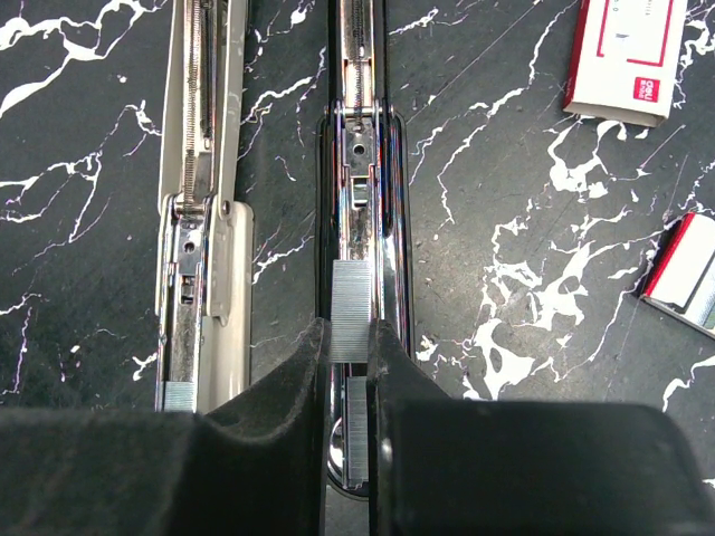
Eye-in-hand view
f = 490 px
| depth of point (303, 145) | 21 cm |
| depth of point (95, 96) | 22 cm |
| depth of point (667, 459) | 3 cm |
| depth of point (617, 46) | 19 cm |
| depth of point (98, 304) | 21 cm |
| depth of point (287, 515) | 6 cm |
